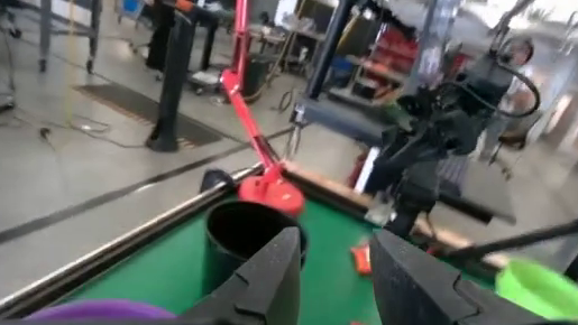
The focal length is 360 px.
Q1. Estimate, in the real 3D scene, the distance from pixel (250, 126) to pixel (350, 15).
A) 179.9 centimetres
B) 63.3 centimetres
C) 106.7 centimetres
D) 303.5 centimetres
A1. B

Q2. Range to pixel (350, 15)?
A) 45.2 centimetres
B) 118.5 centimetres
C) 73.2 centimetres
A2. B

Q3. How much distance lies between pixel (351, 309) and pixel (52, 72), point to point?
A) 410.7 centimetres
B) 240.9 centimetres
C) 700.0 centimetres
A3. A

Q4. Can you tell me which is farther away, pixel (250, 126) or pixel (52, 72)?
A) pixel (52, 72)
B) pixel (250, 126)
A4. A

